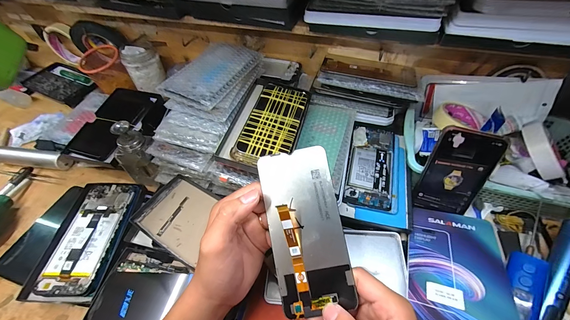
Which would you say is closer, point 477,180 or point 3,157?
point 477,180

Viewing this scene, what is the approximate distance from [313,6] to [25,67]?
2.474ft

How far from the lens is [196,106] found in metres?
0.337

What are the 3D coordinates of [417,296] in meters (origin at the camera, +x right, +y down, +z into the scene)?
(0.147, 0.152, 0.281)

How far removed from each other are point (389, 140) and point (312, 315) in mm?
305

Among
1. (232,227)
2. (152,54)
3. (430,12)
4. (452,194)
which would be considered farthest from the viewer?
(152,54)

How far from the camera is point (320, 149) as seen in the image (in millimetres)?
255

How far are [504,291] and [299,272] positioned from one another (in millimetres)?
229

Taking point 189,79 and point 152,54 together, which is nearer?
point 189,79

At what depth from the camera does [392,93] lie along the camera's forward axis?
399mm

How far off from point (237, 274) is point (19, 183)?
1.572 feet

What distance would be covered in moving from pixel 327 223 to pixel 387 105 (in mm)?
279

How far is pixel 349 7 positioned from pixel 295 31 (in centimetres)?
8.9

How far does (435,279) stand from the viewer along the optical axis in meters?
0.295

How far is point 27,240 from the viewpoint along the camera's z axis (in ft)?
1.310

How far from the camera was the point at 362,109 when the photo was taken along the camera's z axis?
17.26 inches

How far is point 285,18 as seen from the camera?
1.197ft

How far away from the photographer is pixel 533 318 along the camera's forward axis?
0.878 ft

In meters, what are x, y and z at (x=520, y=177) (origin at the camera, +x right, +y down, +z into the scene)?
(0.331, 0.024, 0.355)

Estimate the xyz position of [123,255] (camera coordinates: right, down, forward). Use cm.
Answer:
(-22.2, 13.1, 34.7)

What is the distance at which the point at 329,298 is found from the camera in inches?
9.29

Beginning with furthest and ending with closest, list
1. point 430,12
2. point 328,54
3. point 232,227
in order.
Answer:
1. point 328,54
2. point 430,12
3. point 232,227
